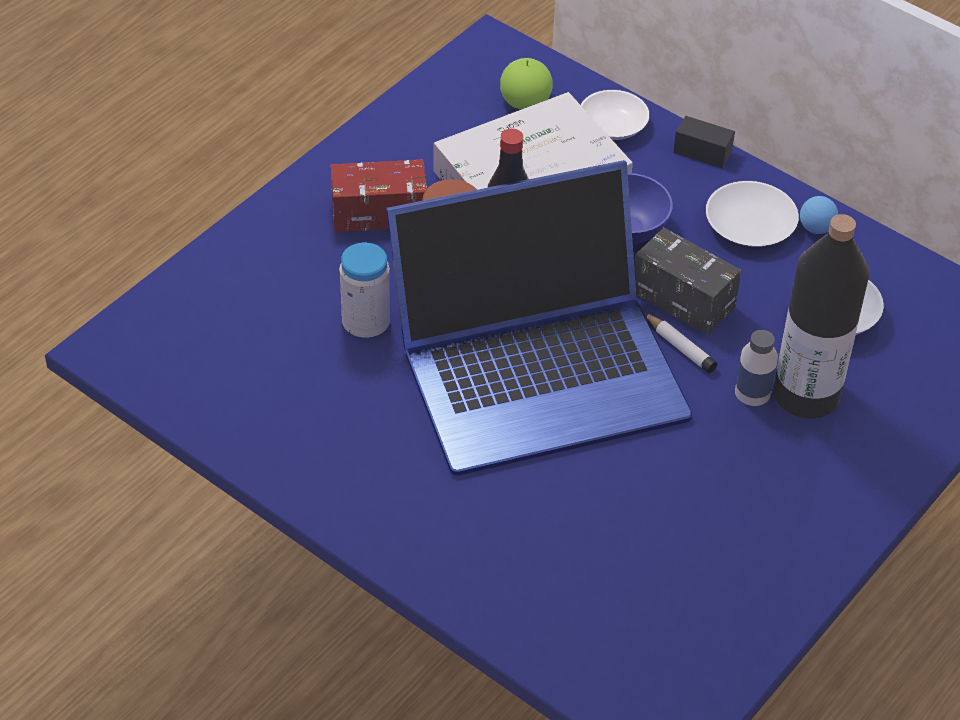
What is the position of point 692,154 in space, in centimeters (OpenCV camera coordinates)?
(30.7, -29.7, 295.7)

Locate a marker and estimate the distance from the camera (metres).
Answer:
(683,344), 2.701 metres

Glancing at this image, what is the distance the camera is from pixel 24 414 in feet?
11.232

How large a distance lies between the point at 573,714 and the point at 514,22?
2093 millimetres

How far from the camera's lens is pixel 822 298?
97.55 inches

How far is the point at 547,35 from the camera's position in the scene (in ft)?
13.466

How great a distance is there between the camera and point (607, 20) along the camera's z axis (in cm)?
330.3

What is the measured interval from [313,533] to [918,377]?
82.6 cm

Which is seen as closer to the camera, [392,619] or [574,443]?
[574,443]

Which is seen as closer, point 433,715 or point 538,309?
point 538,309

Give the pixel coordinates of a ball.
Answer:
(818,214)

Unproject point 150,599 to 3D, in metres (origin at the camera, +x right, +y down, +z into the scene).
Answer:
(-0.513, 0.373, 3.181)

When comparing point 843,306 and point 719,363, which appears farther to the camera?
point 719,363

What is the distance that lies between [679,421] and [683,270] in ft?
0.710

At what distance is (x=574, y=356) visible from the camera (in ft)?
8.820

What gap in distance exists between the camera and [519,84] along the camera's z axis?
2.975 metres

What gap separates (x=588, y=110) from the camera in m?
3.010

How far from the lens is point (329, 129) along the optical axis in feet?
12.817

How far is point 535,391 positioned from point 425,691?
65.0 centimetres
